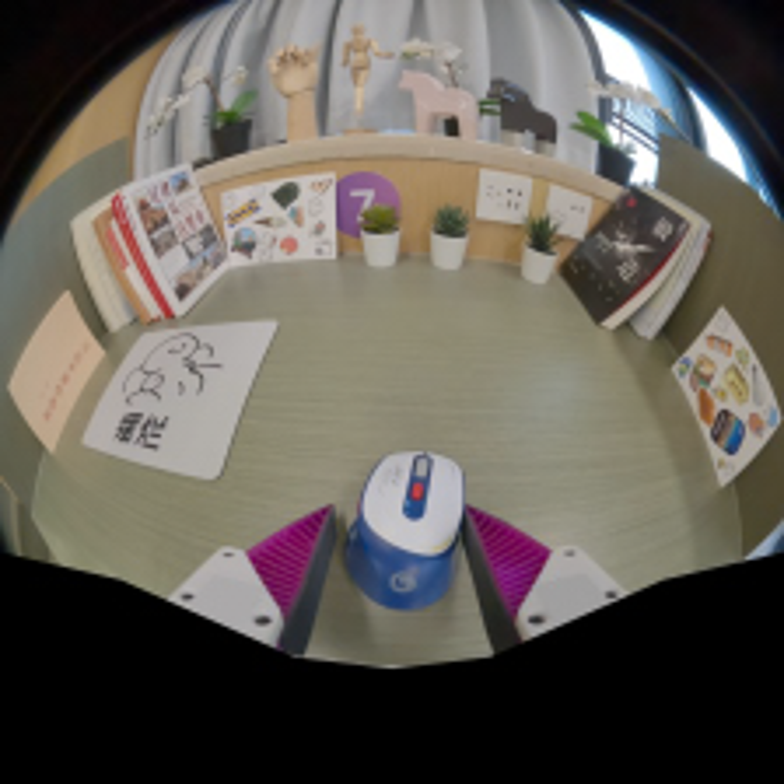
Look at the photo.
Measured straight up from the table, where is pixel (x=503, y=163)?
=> Its height is 17.9 cm.
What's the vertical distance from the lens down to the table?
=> It's 21.0 cm up.
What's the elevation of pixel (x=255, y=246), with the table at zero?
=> It's 3.3 cm up.
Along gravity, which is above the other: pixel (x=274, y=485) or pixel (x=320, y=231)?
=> Pixel (x=320, y=231) is higher.
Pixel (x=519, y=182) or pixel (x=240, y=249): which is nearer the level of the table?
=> It's pixel (x=240, y=249).
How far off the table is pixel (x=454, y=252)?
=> Its height is 3.1 cm.
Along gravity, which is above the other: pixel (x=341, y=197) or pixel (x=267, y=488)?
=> It's pixel (x=341, y=197).
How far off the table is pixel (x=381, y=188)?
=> It's 11.7 cm up.
